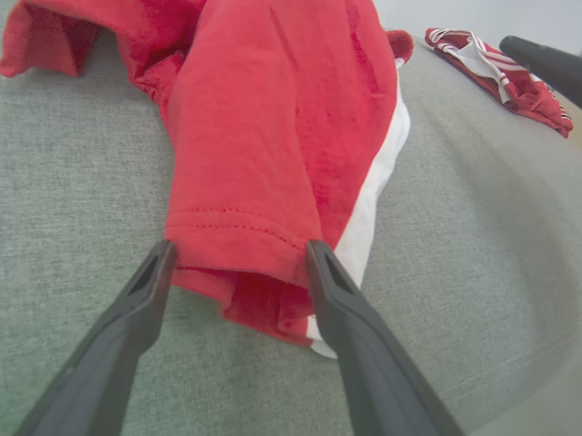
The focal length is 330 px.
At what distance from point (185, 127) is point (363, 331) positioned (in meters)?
0.094

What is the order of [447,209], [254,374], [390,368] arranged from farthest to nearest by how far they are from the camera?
[447,209] → [254,374] → [390,368]

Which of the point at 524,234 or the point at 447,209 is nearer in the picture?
the point at 447,209

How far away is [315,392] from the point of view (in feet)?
0.410

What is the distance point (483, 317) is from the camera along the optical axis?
7.51 inches

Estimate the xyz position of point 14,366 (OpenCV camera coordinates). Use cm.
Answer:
(-8.5, 4.6, 8.3)

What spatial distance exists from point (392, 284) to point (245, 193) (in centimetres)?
10.2

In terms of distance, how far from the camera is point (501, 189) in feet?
0.959

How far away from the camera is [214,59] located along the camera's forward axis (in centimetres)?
13.1

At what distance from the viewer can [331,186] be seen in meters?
0.150

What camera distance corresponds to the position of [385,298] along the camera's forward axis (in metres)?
0.167

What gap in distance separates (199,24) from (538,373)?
0.250 metres

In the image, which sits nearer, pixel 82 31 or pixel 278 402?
pixel 278 402

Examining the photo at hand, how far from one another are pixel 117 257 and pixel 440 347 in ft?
0.508

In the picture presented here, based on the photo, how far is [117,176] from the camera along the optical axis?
134 millimetres

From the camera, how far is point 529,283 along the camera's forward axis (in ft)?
0.748

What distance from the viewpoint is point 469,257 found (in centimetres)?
21.6

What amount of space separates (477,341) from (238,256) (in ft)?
0.477

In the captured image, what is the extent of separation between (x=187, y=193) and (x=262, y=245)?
1.27 inches

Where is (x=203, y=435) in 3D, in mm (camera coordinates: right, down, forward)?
(-28, 72, 99)

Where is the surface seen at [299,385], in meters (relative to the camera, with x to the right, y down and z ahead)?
(0.004, 0.065, 0.124)

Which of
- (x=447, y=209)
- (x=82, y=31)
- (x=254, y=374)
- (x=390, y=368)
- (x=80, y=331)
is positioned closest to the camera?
(x=390, y=368)

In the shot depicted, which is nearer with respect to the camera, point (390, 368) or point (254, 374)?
point (390, 368)
